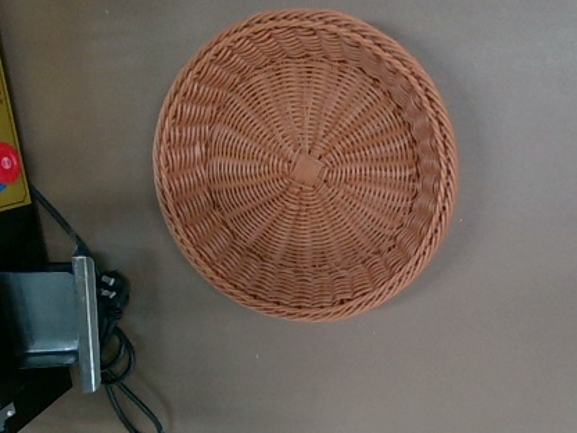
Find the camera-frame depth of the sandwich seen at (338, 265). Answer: I can't spot any sandwich.
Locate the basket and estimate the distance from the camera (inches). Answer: (305, 165), 21.7in
